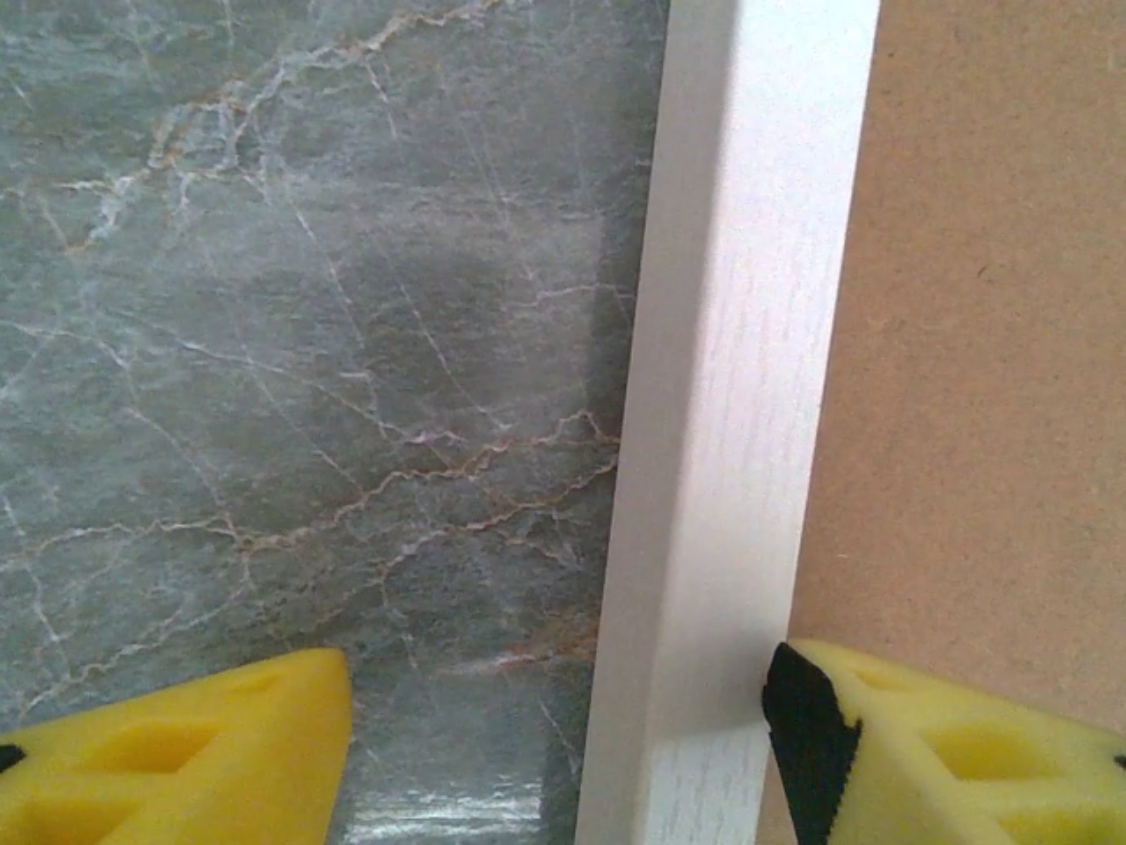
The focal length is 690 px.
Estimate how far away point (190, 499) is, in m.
0.097
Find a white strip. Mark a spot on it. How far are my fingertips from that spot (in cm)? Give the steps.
Where the fingertips would meet: at (563, 680), depth ~ 9.4 cm
White strip: at (764, 88), depth ~ 8.6 cm
Ahead = object depth - fingertip depth = 8.6 - 9.4 = -0.8 cm
Right of the fingertips ~ 2.5 cm
Down from the fingertips ~ -7.6 cm
Distance = sqrt(ahead**2 + right**2 + down**2) = sqrt((-0.8)**2 + 2.5**2 + (-7.6)**2) = 8.0 cm
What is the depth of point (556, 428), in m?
0.107
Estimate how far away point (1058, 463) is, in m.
0.130
